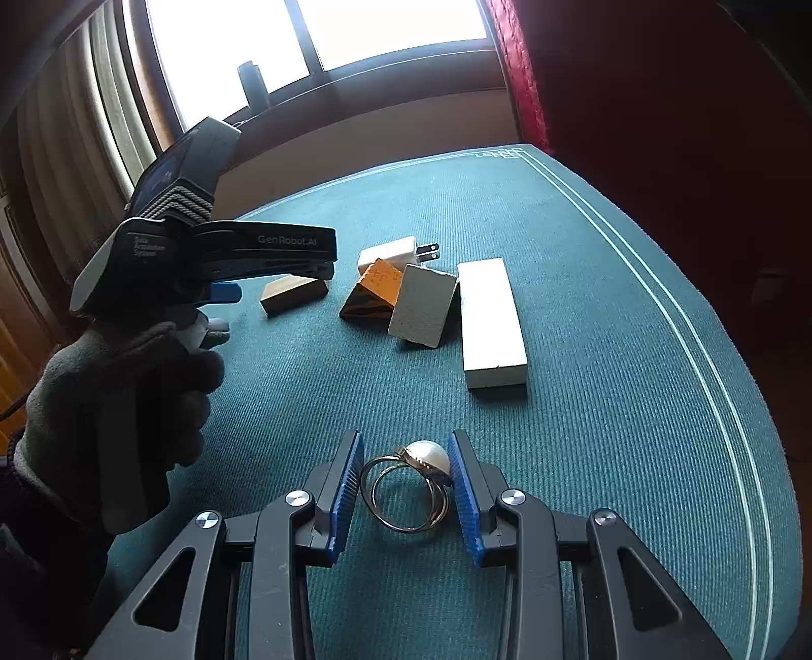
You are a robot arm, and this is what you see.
Query: In a top-to-bottom list of what's in the photo, would the white plug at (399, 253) be placed ahead of the long white block at (495, 358)?
Result: Yes.
Query: Suppose the image is rotated 180 degrees. Which of the long white block at (495, 358) or the white plug would end up nearer the top edge?
Result: The long white block.
